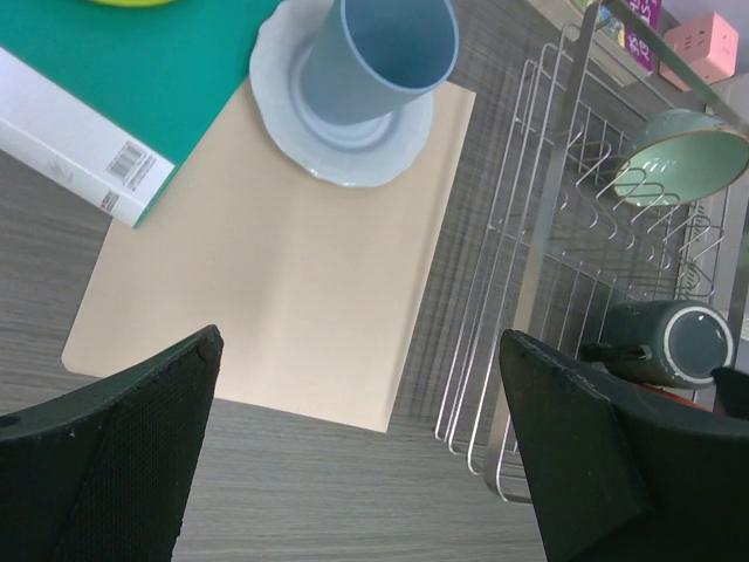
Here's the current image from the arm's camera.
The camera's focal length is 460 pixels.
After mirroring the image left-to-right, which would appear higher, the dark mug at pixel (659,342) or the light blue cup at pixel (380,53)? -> the light blue cup
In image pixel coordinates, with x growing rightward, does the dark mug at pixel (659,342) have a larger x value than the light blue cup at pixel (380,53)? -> yes
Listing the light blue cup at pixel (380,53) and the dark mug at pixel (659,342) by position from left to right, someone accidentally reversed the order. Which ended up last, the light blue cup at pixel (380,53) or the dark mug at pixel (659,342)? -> the light blue cup
